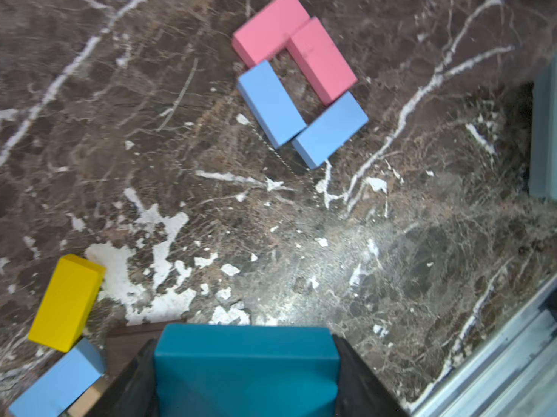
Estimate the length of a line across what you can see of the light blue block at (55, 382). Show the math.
True span ≈ 2.9 cm
Edges: (46, 372), (73, 402)
Apparent span = sqrt((73 - 46)^2 + (402 - 372)^2) = 40 px
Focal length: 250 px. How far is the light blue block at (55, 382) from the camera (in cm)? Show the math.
Depth = focal length * true span / apparent span = 250 * 2.9 / 40 = 18.1 cm
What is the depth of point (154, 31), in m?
0.21
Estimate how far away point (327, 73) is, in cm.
21.2
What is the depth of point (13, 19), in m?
0.20
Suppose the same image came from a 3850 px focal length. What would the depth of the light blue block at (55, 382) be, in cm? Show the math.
Depth = focal length * true span / apparent span = 3850 * 2.9 / 40 = 279.1 cm
